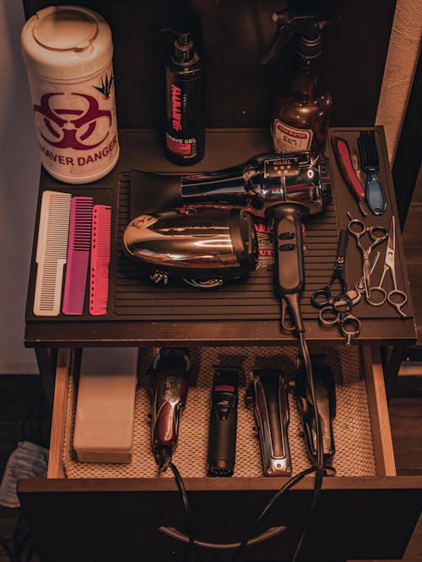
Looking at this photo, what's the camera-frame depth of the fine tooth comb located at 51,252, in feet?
5.4 feet
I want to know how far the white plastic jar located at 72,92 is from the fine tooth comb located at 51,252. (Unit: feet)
0.7 feet
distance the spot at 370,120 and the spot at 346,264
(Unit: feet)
0.8 feet
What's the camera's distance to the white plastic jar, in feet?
5.1 feet
